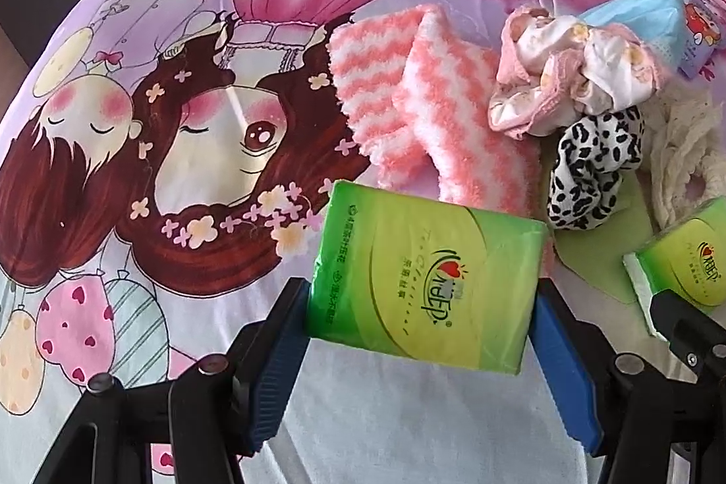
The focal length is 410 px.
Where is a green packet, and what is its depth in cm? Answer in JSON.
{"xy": [412, 277], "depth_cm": 10.9}
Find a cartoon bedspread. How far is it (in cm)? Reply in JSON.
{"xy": [156, 176], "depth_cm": 19.2}
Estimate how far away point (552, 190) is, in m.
0.156
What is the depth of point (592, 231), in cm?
18.9
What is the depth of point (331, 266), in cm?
10.9
